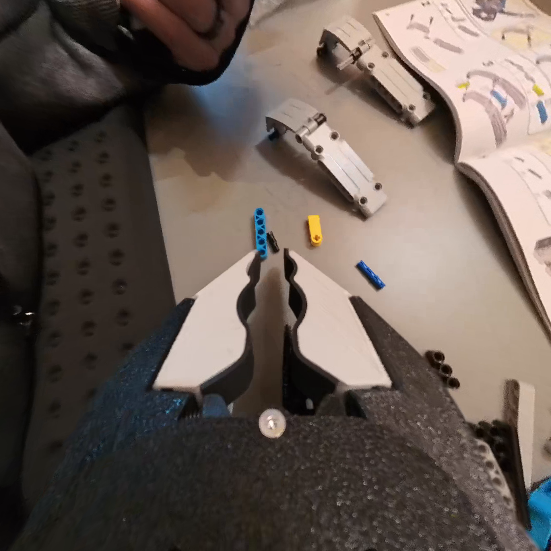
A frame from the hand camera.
camera to the surface at (x=78, y=283) distance pls
Answer in inches.
Answer: I'd estimate 6.2 inches.
Give the depth of the tabletop at pixel (x=417, y=268) relative to the camera. Answer in inches.
Answer: 6.5 inches, roughly.
What distance separates the surface at (x=382, y=109) from the camera in inches?
Answer: It's 7.8 inches away.
Which has the larger depth value, the surface at (x=40, y=296) or the surface at (x=296, y=357)?
Answer: The surface at (x=40, y=296) is deeper.
I want to know how far the surface at (x=190, y=256) is from the camera. Answer in inches.
Answer: 7.0 inches, roughly.
